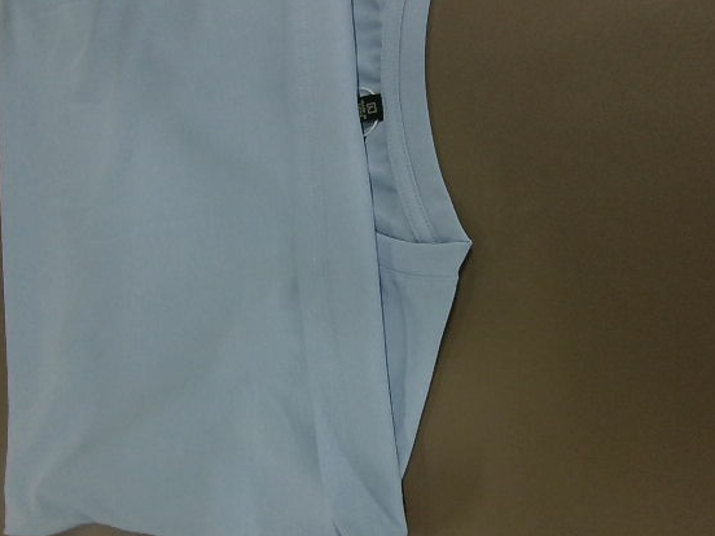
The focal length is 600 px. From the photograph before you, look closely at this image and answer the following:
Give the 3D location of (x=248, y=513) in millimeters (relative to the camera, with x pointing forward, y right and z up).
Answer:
(356, -64, -144)

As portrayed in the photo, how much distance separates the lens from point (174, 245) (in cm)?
38.3

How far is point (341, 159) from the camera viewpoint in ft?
1.080

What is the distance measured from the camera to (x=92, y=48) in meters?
0.421

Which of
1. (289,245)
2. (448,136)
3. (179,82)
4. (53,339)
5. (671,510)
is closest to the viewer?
(671,510)

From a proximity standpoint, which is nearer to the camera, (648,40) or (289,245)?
(648,40)

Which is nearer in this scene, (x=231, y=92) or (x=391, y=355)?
(x=391, y=355)

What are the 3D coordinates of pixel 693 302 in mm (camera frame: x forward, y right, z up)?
(258, 147, -15)

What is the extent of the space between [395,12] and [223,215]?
155 millimetres

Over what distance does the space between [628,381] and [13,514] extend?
424 mm

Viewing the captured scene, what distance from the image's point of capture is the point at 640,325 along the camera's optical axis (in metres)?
0.267

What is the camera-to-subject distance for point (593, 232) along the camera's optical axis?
277 mm

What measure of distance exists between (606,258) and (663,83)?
0.271 feet

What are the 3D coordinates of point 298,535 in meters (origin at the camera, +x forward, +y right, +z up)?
(0.340, -0.033, -0.150)

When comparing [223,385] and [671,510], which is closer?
[671,510]

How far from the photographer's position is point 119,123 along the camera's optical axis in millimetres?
407

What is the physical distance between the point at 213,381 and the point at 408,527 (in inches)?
5.63

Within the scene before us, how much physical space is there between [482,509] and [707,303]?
5.61 inches

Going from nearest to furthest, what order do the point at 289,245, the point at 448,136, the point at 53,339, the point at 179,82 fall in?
the point at 448,136, the point at 289,245, the point at 179,82, the point at 53,339

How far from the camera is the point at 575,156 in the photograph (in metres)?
0.281

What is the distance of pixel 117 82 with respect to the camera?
410 mm

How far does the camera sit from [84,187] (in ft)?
1.374
